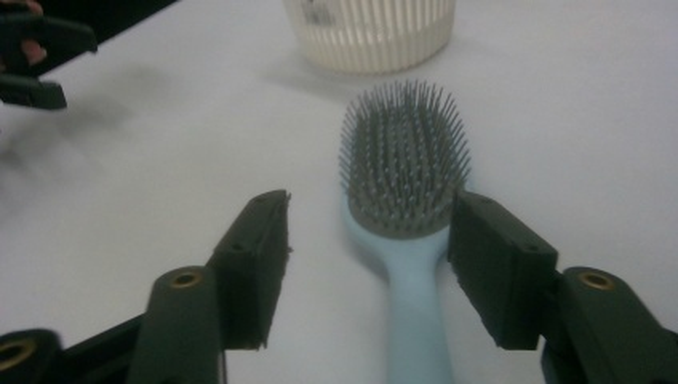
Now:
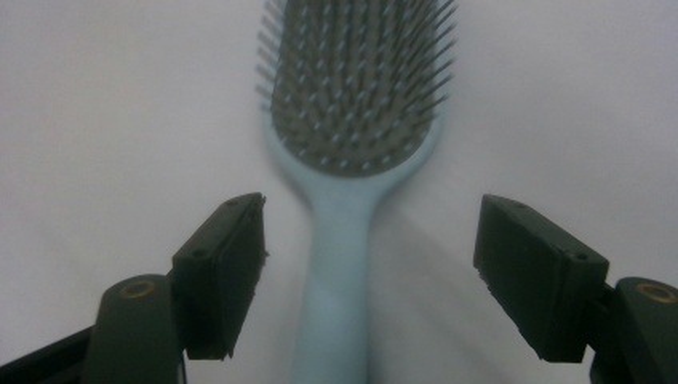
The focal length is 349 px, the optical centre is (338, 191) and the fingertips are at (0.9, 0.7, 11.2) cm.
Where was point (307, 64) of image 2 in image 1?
[373, 163]
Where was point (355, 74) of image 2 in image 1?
[405, 164]
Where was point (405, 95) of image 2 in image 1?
[440, 171]
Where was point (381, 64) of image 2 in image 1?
[421, 156]
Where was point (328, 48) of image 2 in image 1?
[385, 154]
